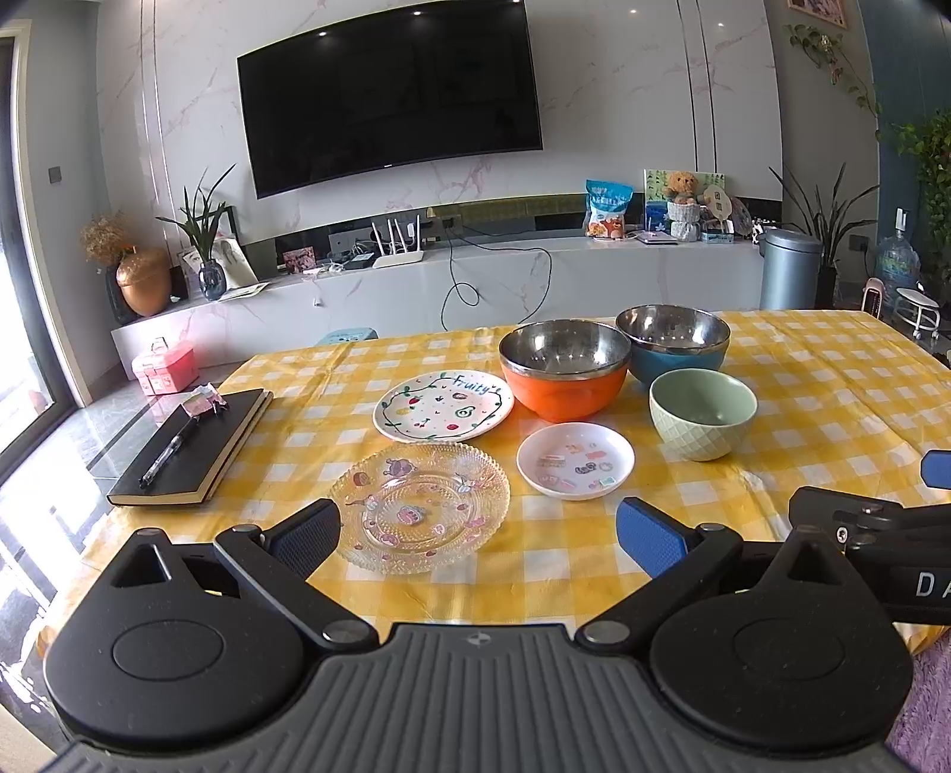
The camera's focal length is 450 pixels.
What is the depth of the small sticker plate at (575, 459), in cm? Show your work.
Physical size ≈ 10.1 cm
Edges: (516, 461), (634, 461)
Apparent size = 634 - 516 = 118 px
Depth = focal length * physical size / apparent size = 450 * 10.1 / 118 = 38.5 cm
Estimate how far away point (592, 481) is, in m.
0.352
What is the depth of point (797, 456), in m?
0.336
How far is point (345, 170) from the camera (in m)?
1.604
